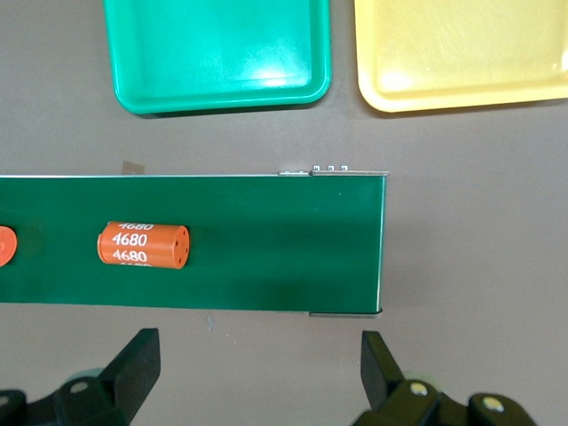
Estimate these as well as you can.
1. From the gripper's fingertips, is the green tray at 280,243 farther than 11 inches away in a straight line?
a: No
b: Yes
a
2. Looking across the image horizontally, which side of the gripper fingers is the yellow tray at 430,53 on?
a: right
b: left
a
3. Assess: does a 5 inches forward motion of the gripper leave the fingertips short of the yellow tray at 430,53?
a: No
b: Yes
b
4. Approaching the yellow tray at 430,53: gripper down or up in the image?
a: down
b: up
b
